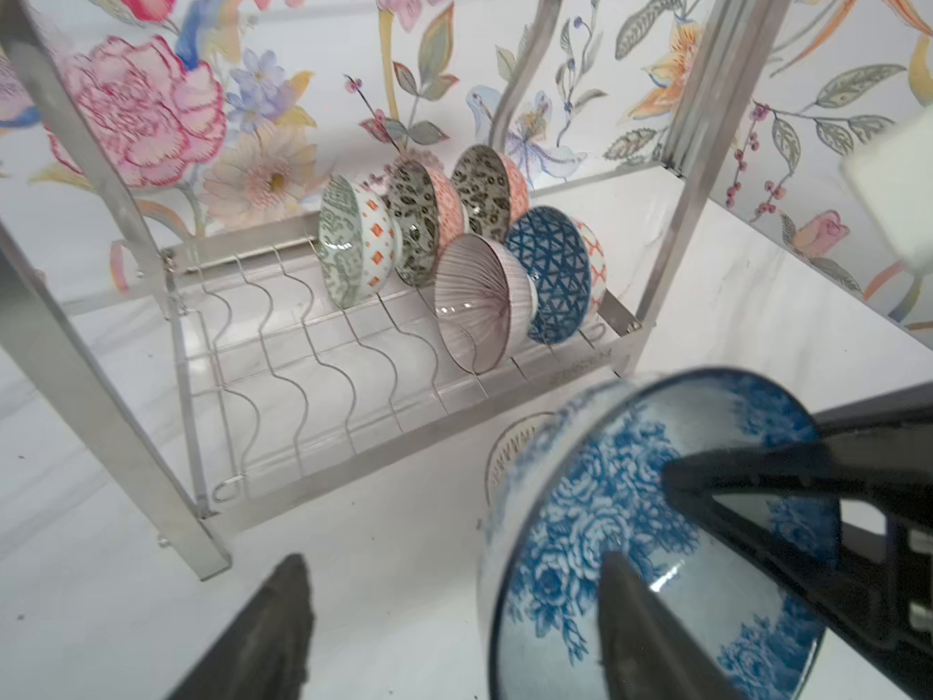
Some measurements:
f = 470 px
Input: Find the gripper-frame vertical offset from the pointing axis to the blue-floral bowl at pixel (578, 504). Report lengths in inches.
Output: Down 1.3 inches.
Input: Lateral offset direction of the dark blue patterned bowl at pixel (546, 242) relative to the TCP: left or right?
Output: Right.
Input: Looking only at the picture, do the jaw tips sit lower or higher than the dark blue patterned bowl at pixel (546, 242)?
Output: Lower.
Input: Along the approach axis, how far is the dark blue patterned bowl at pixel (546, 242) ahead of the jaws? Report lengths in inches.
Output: 13.1 inches.
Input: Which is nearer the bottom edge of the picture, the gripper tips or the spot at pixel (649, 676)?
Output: The spot at pixel (649, 676).
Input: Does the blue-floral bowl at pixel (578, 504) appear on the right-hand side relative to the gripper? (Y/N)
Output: Y.
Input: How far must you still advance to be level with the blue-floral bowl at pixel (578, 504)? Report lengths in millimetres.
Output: 48 millimetres.
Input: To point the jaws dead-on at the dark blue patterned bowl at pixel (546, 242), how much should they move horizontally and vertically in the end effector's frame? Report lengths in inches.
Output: Right 3.4 inches; down 1.7 inches.
